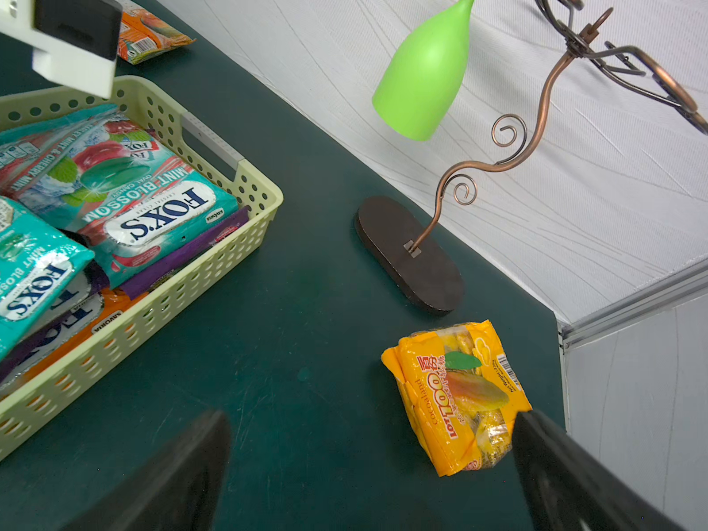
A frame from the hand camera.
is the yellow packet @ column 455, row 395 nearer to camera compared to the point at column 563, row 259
yes
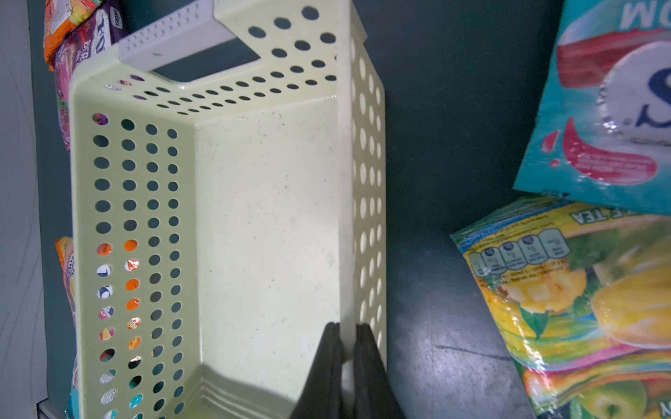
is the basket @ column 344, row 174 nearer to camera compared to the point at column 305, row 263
yes
